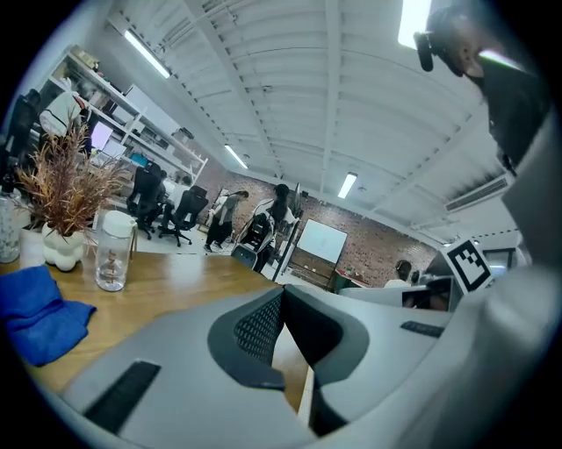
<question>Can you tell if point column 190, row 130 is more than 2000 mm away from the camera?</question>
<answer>Yes.</answer>
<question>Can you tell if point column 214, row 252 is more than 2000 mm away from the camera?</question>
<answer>Yes.</answer>
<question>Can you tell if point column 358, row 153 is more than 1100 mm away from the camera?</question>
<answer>Yes.</answer>
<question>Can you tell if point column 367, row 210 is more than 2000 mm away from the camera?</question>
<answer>Yes.</answer>
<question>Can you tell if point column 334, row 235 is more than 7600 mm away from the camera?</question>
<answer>No.</answer>
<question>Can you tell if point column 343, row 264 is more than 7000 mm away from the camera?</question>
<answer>No.</answer>
